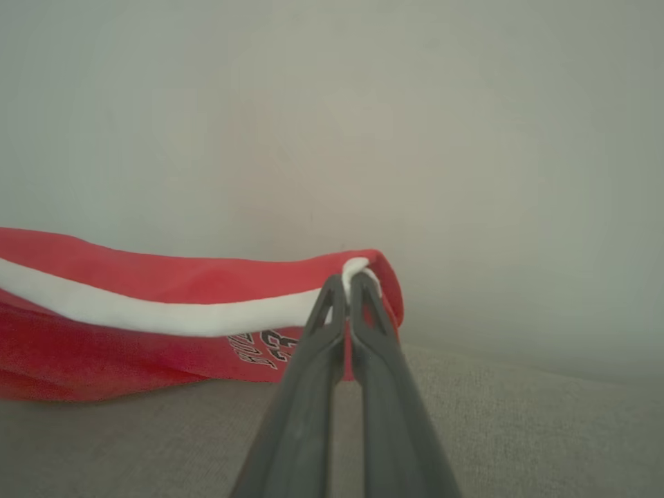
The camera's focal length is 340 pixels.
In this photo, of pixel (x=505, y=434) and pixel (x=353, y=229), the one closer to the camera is pixel (x=505, y=434).
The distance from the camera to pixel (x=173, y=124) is 39.4 cm.
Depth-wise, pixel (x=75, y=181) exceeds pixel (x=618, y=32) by 30.5 cm.
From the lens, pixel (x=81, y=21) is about 37.9 cm away.
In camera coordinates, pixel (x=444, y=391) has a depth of 21.3 cm.
